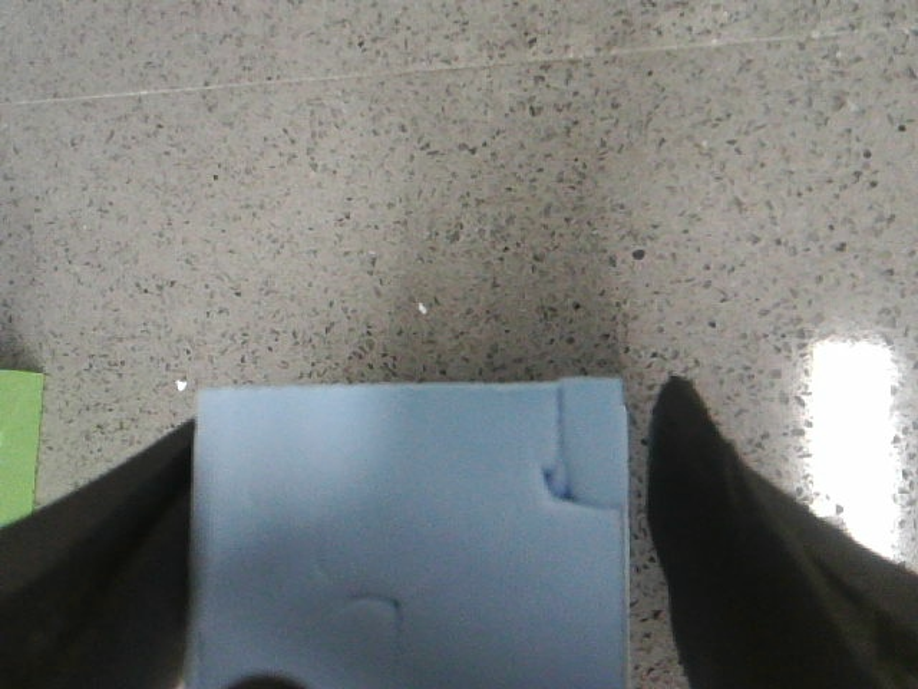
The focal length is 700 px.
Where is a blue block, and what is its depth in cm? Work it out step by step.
Pixel: (396, 537)
Edges: (192, 533), (627, 533)
Size in the image = 627 - 192 = 435 px
Real size ~ 5.5 cm
Distance from the camera = focal length * real size / size in the image = 700 * 5.5 / 435 = 8.9 cm
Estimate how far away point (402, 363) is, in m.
0.222
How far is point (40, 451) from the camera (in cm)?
26.1
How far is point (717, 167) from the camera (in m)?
0.200
